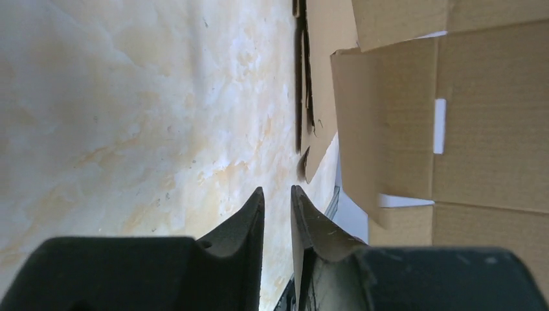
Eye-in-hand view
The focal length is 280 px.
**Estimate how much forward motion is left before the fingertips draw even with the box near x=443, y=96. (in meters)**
0.024

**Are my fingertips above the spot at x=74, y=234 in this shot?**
yes

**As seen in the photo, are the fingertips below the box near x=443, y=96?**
yes

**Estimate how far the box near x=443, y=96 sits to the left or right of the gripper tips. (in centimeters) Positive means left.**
-7.7

